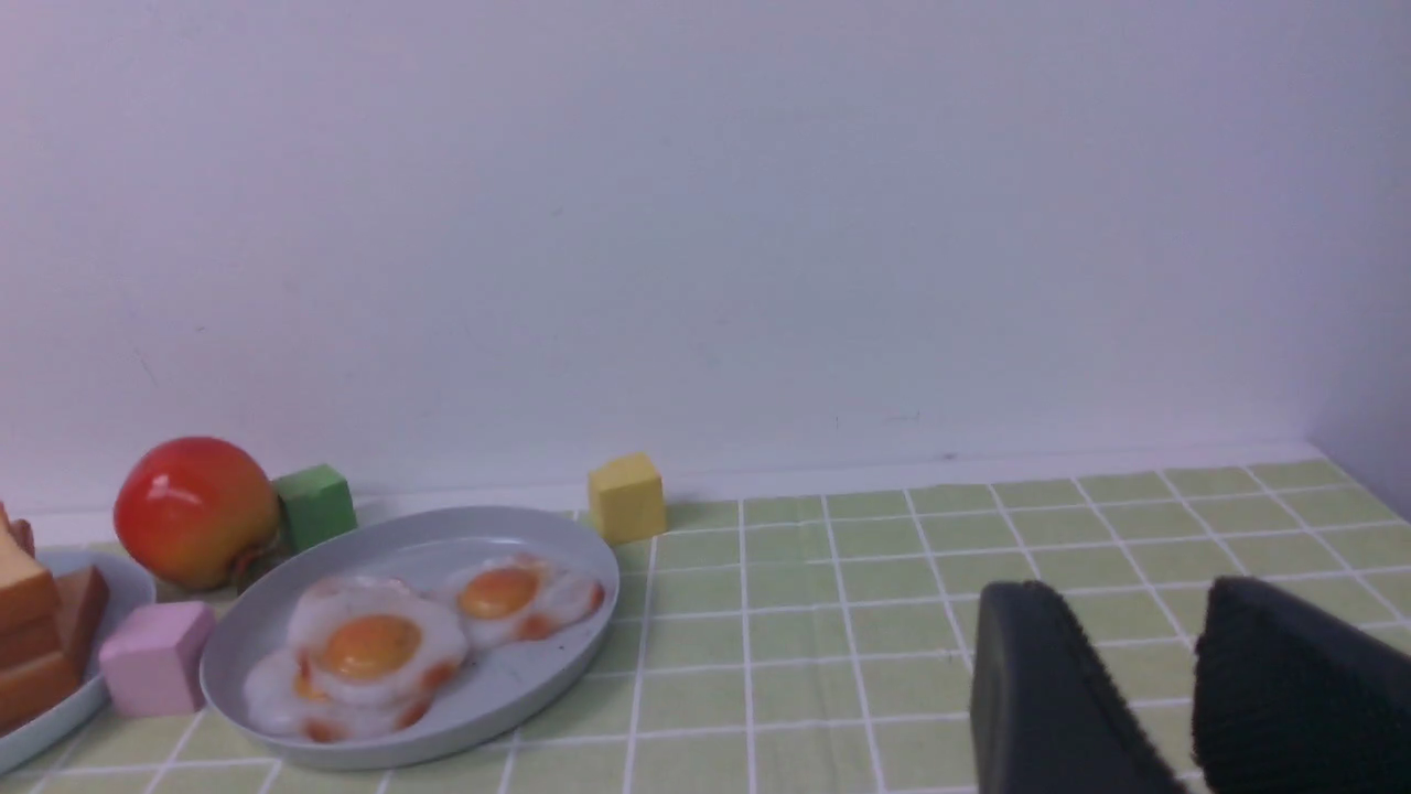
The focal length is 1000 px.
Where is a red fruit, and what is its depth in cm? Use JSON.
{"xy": [198, 503], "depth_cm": 49.7}
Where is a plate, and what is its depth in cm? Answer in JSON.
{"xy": [419, 547], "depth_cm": 54.4}
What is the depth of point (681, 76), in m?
0.526
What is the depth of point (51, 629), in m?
0.423
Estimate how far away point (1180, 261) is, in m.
0.567
